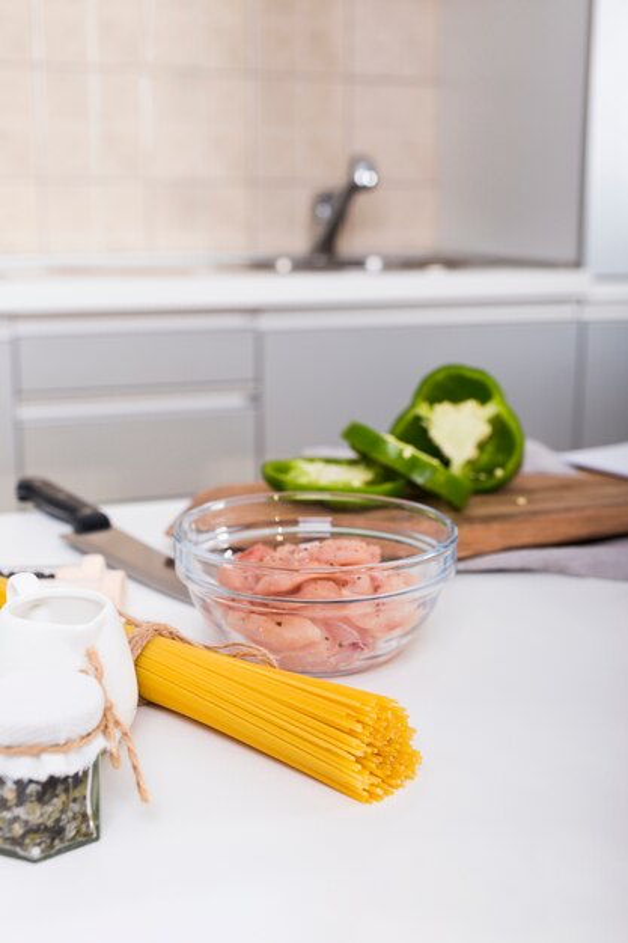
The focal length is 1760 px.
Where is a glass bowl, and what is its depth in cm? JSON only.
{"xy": [317, 573], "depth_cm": 94.4}
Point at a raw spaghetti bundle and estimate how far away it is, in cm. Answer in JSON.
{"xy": [285, 716], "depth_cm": 83.7}
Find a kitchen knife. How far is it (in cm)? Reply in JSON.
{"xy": [103, 537], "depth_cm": 120.9}
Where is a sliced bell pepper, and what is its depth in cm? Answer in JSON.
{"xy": [332, 476], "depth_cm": 126.4}
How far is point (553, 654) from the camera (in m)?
1.002
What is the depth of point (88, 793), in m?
0.787
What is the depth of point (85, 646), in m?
0.822
